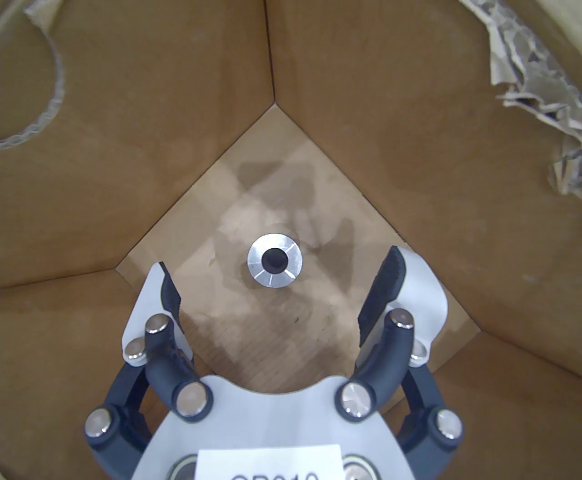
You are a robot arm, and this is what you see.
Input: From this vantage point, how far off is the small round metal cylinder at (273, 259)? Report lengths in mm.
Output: Roughly 159 millimeters.
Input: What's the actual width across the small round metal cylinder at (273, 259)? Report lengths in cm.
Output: Approximately 4 centimeters.
